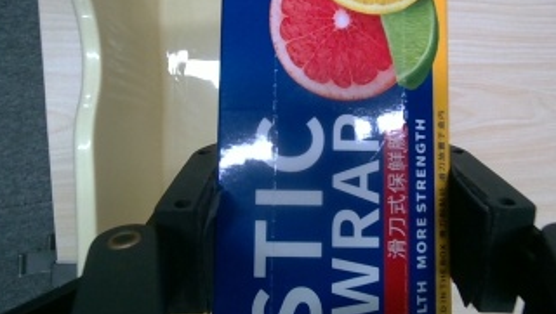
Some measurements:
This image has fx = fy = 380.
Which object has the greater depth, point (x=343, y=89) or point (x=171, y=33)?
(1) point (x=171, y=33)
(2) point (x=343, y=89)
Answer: 1
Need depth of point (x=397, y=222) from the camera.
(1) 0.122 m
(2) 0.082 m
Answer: 2
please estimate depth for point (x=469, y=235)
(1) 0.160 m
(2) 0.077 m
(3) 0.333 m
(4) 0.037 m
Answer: 2
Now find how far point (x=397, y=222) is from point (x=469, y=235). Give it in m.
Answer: 0.015 m
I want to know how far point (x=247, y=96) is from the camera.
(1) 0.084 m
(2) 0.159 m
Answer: 1
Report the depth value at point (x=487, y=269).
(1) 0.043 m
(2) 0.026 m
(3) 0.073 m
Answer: 3
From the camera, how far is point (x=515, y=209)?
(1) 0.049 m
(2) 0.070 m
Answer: 2
